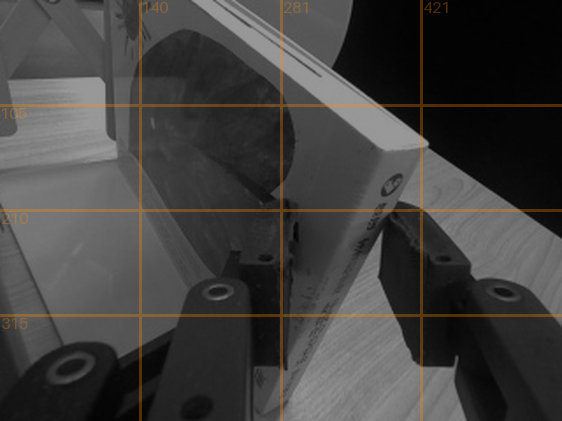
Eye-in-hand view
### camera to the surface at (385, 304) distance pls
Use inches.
roughly 8.7 inches

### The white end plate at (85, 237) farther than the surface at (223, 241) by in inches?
roughly 2.2 inches

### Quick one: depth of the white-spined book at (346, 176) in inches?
roughly 3.1 inches

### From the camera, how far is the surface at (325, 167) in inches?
roughly 3.3 inches

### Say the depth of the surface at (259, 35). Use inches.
roughly 4.1 inches

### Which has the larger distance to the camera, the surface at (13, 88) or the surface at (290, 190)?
the surface at (13, 88)

